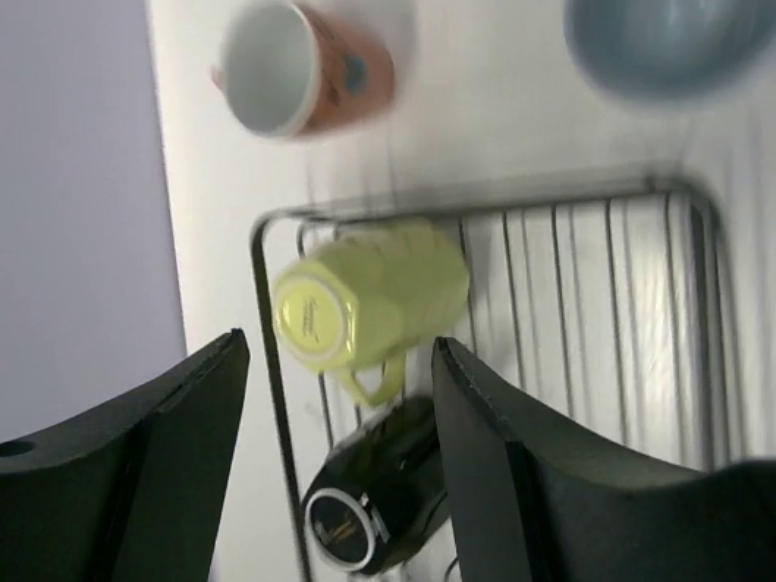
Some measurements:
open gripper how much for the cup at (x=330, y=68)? 10.6 cm
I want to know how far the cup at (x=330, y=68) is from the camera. 32.3 cm
